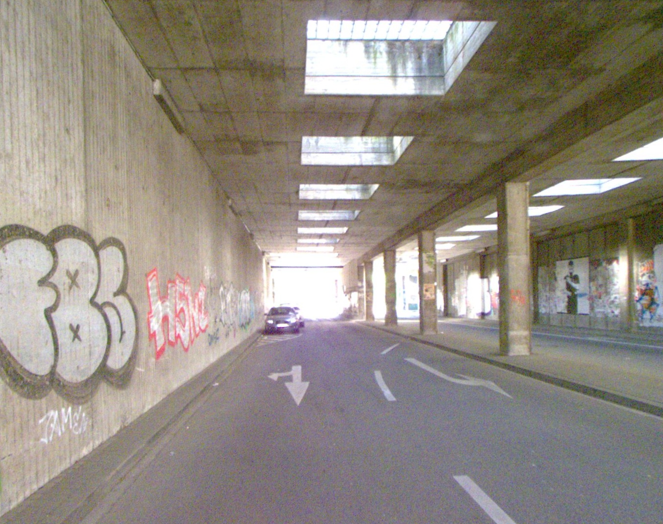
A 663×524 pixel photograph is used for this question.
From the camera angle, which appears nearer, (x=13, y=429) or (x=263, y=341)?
(x=13, y=429)

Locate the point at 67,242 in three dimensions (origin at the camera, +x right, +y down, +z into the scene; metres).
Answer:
(-2.48, -0.18, 4.04)

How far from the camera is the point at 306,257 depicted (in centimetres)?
3396

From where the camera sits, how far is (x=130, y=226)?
574 centimetres

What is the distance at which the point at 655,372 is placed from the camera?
954 centimetres

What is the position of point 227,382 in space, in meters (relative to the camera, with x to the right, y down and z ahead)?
(-2.33, 2.63, 9.44)

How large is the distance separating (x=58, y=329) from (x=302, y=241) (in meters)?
22.6

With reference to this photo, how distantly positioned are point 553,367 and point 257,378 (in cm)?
633

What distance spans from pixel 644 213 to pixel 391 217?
9375mm

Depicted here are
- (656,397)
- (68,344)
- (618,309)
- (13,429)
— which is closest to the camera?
(13,429)

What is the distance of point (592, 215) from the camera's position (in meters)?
19.9

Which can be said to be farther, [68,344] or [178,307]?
[178,307]

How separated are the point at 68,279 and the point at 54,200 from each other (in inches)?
28.6

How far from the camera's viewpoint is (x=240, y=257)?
1731 cm

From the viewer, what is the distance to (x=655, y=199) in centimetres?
1706

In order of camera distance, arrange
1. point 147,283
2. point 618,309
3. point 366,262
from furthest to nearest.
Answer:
point 366,262 > point 618,309 > point 147,283

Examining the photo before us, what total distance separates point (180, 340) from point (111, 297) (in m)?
3.06

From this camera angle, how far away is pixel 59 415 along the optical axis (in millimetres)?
3736

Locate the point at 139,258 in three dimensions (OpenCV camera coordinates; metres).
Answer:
(-2.69, -0.04, 6.02)

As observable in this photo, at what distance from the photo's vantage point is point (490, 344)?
1539 cm

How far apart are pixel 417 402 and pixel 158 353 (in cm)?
418

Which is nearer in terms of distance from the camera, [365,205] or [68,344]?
[68,344]

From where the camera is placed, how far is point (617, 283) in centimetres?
1965
